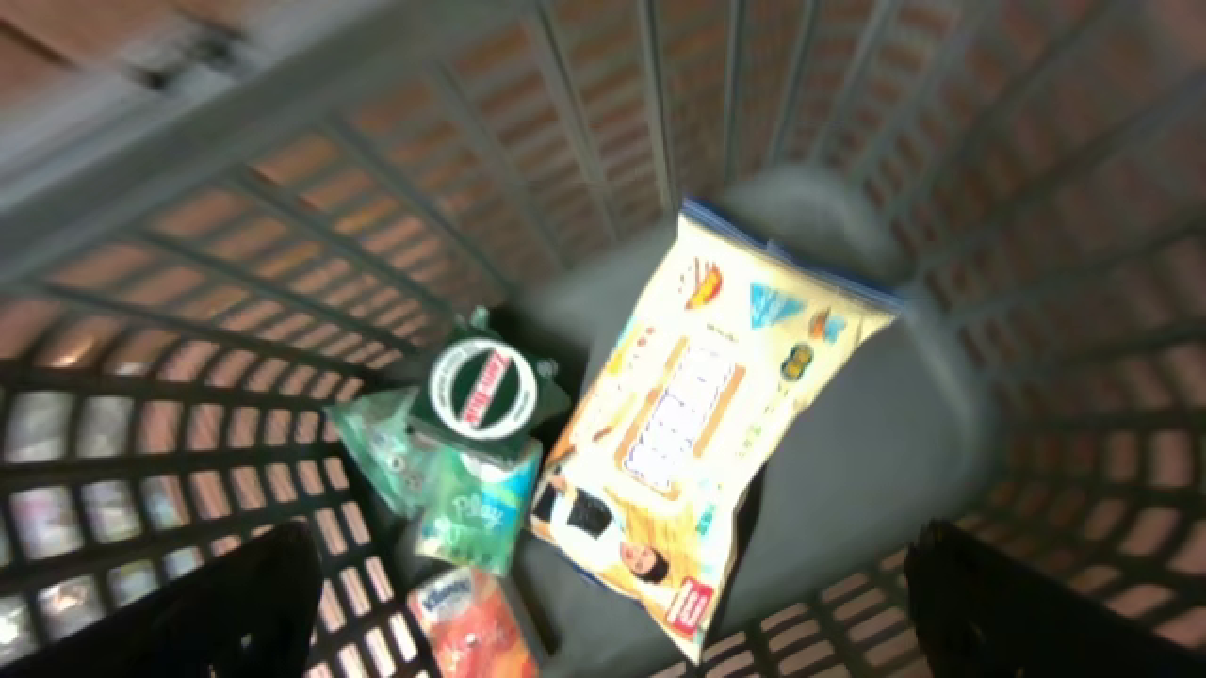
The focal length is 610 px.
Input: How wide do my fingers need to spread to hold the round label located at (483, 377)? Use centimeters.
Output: 5.7cm
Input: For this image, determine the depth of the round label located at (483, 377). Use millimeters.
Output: 336mm
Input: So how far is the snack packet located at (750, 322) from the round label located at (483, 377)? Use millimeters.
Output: 152mm
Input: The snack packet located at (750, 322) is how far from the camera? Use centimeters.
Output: 34.6cm
